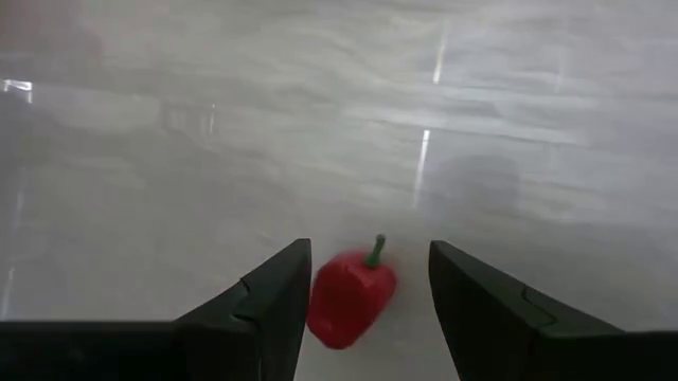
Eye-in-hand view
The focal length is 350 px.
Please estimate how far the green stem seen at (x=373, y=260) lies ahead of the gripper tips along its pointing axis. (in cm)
1.3 cm.
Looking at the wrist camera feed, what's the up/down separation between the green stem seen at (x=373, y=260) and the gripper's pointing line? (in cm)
Down: 1.2 cm.
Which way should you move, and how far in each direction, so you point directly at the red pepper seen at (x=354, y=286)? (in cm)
Left: 0.5 cm / down: 1.6 cm.
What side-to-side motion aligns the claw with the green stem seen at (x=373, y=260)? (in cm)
Right: 0.2 cm.
